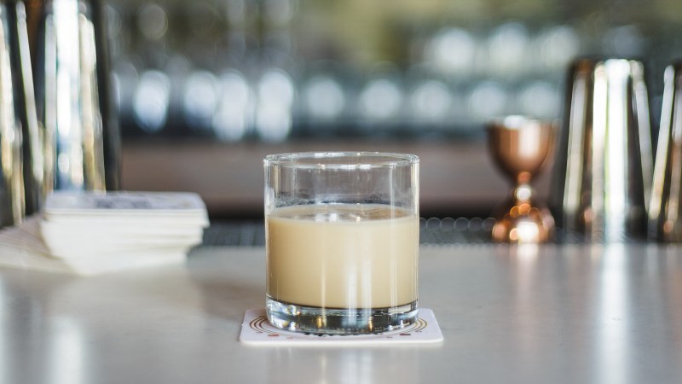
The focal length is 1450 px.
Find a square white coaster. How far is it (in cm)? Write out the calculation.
Location: (284, 337)
Edge pixels: (241, 332), (441, 334)
Apparent span = √((441 - 241)² + (334 - 332)²) = 200 px
True span ≈ 9.9 cm
Distance = focal length × true span / apparent span = 1450 × 9.9 / 200 = 71.8 cm
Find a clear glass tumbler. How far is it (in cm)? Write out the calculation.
Location: (341, 241)
Edge pixels: (341, 333), (343, 152)
Apparent span = √((343 - 341)² + (333 - 152)²) = 181 px
True span ≈ 9.0 cm
Distance = focal length × true span / apparent span = 1450 × 9.0 / 181 = 72.1 cm
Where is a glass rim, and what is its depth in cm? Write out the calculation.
Location: (342, 160)
Edge pixels: (263, 160), (419, 160)
Apparent span = 419 - 263 = 156 px
True span ≈ 8.0 cm
Distance = focal length × true span / apparent span = 1450 × 8.0 / 156 = 74.4 cm
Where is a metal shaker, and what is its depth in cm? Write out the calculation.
Location: (603, 152)
Edge pixels: (600, 241), (609, 60)
Apparent span = √((609 - 600)² + (241 - 60)²) = 181 px
True span ≈ 14.6 cm
Distance = focal length × true span / apparent span = 1450 × 14.6 / 181 = 117.0 cm
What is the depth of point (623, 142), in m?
1.17
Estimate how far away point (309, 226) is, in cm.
71.9
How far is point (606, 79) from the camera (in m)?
1.18
